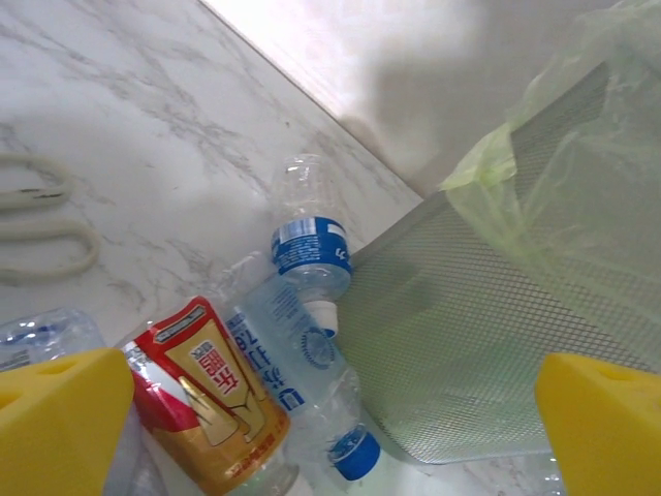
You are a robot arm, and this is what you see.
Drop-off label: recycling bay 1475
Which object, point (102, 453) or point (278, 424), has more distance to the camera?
point (278, 424)
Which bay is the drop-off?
Recycling bay 1475
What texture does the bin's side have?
A fine metal-like mesh
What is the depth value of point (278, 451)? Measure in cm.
~21.9 cm
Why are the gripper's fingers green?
The gripper's fingers are yellow, not green.
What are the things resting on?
A white marble-look floor
